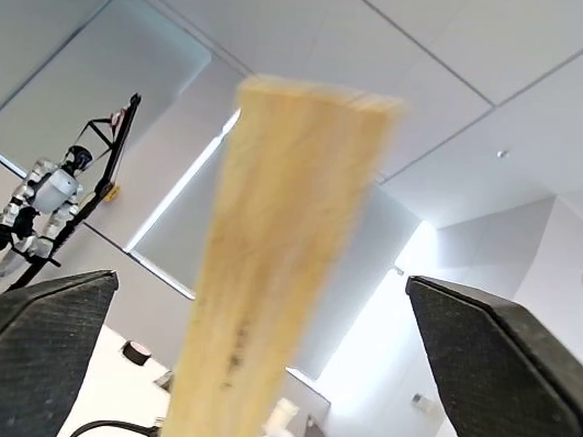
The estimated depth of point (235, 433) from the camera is 0.10 meters.
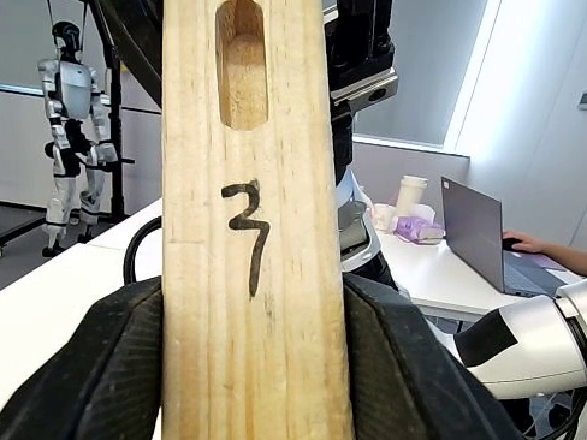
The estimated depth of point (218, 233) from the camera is 0.08 meters.
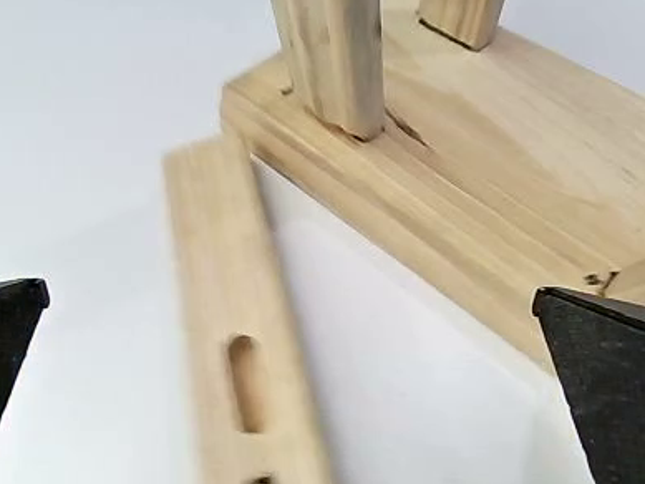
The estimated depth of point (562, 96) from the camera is 0.24 meters.
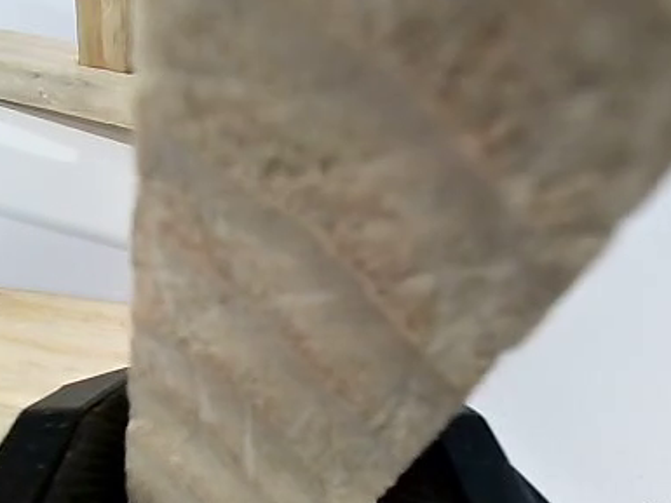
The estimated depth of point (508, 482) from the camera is 0.06 meters.
